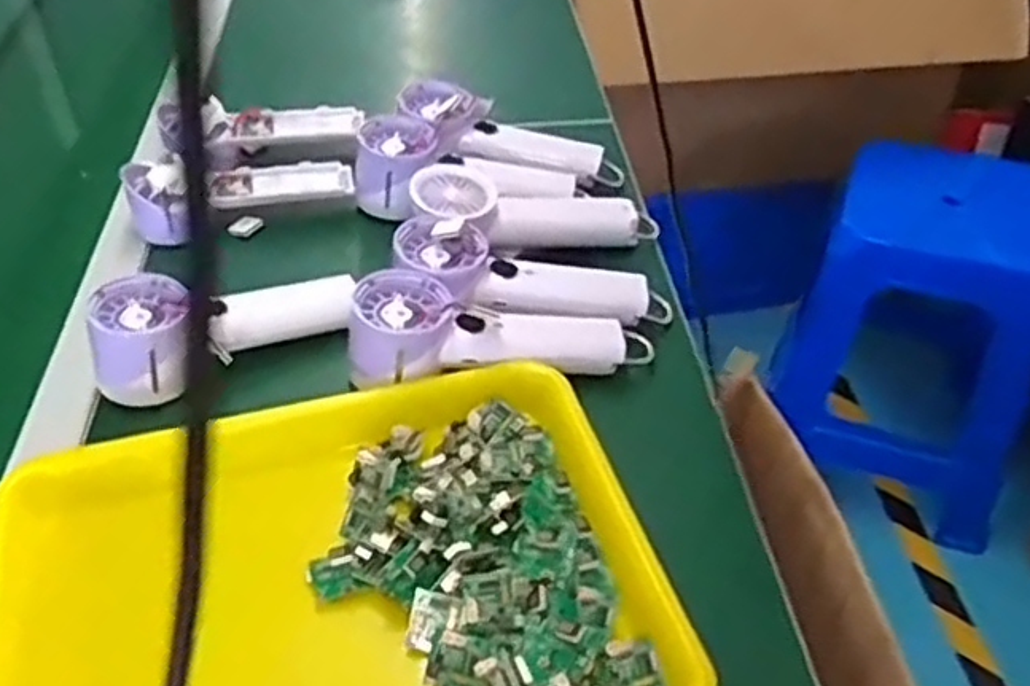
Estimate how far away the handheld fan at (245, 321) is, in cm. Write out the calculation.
Edge pixels: (85, 325), (347, 325)
Actual size ≈ 17.3 cm
Apparent size = 347 − 85 = 262 px
Focal length ≈ 940 px
Depth = focal length × actual size / apparent size = 940 × 17.3 / 262 = 62.1 cm
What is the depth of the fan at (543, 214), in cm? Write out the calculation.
Edge pixels: (409, 188), (641, 242)
Actual size ≈ 17.8 cm
Apparent size = √((641 − 409)² + (242 − 188)²) = 238 px
Depth = focal length × actual size / apparent size = 940 × 17.8 / 238 = 70.3 cm
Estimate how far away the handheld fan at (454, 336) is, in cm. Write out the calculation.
Edge pixels: (348, 347), (628, 334)
Actual size ≈ 18.0 cm
Apparent size = √((628 − 348)² + (347 − 334)²) = 280 px
Depth = focal length × actual size / apparent size = 940 × 18.0 / 280 = 60.4 cm
